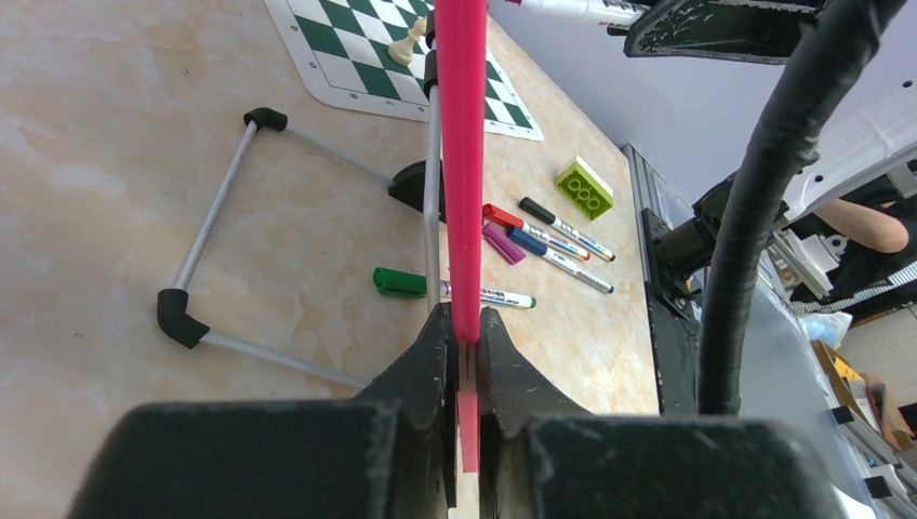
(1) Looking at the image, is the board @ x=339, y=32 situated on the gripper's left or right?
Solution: Left
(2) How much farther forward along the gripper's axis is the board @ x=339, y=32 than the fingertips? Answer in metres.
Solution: ~0.319 metres
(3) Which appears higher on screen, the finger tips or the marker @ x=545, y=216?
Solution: The marker @ x=545, y=216
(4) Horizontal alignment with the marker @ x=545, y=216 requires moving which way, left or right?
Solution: Right
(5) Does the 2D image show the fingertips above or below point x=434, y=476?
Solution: Above
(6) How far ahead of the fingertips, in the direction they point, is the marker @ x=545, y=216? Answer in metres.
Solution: ~0.243 metres
